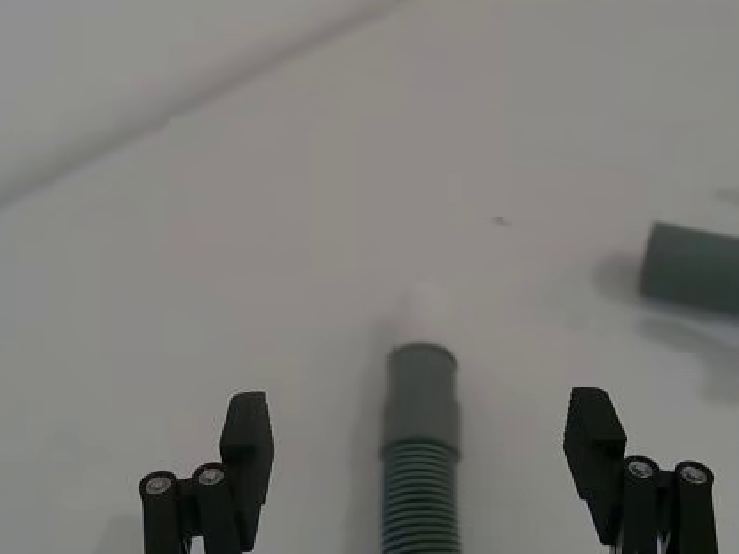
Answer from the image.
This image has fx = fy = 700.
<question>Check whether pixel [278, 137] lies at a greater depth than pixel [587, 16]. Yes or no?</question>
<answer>no</answer>
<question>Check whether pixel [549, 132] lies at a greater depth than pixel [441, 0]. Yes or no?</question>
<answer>no</answer>
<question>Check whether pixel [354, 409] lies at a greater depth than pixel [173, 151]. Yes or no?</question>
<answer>no</answer>
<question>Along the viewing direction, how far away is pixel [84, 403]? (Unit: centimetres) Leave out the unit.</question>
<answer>22.6</answer>
